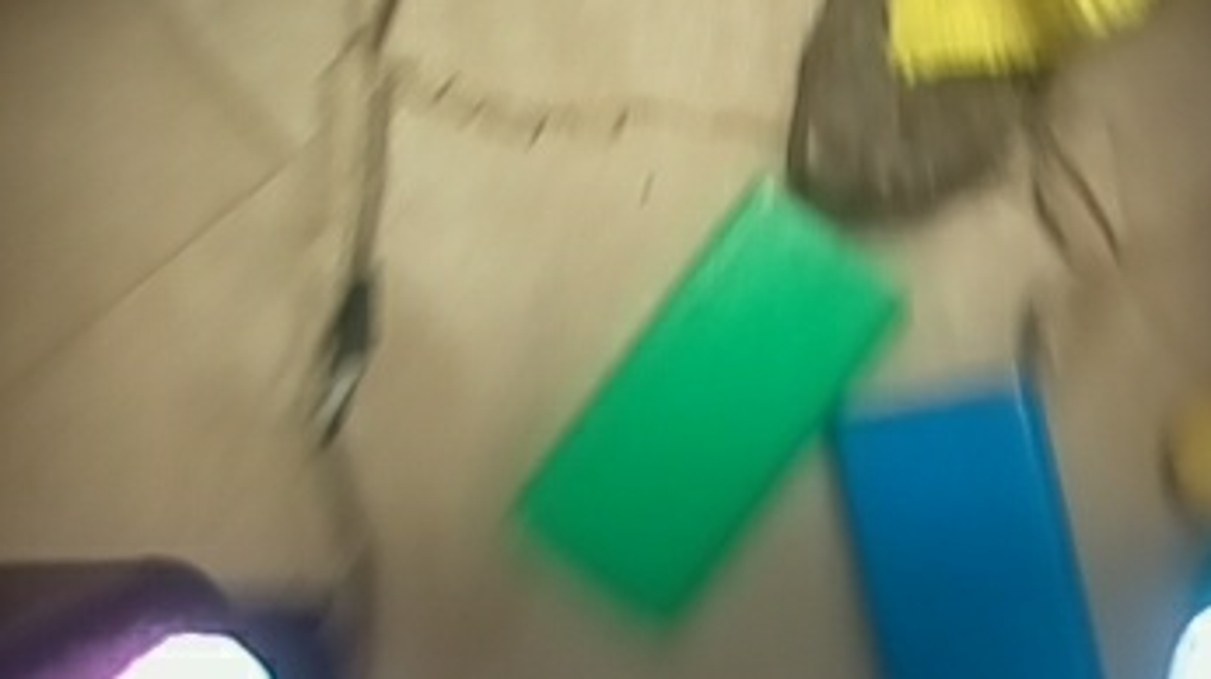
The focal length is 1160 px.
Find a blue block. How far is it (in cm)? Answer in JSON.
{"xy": [960, 533], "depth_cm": 16.8}
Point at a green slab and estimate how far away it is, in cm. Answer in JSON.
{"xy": [729, 383], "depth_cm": 16.9}
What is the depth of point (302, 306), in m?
0.180
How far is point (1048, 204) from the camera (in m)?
0.180
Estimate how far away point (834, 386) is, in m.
0.170
